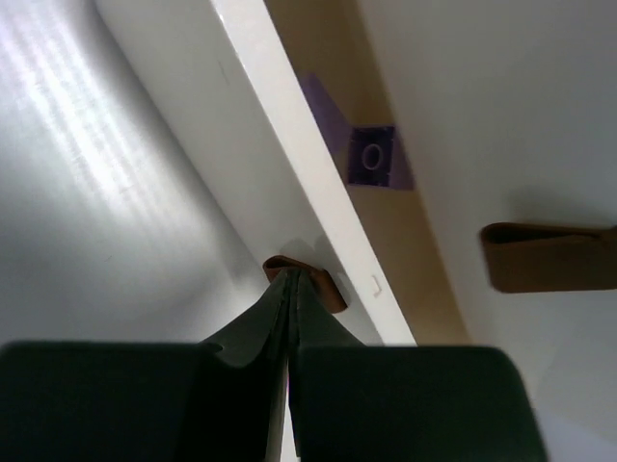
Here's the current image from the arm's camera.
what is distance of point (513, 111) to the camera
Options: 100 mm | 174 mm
100 mm
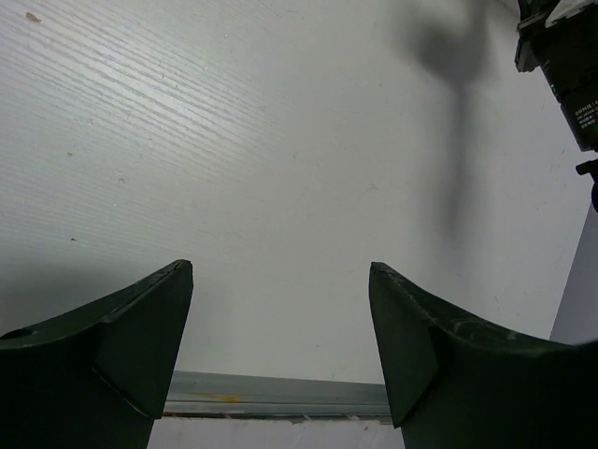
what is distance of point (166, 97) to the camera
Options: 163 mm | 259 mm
259 mm
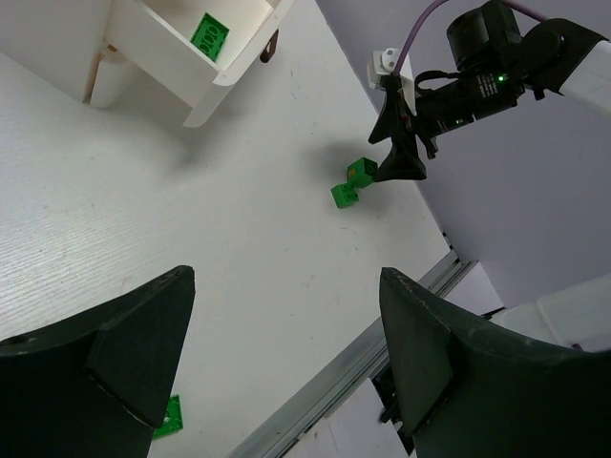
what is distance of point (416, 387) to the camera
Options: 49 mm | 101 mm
101 mm
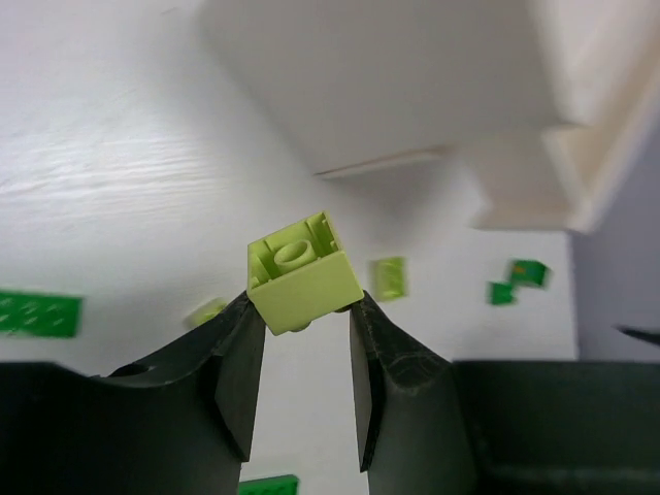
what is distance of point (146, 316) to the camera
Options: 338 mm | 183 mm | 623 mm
338 mm
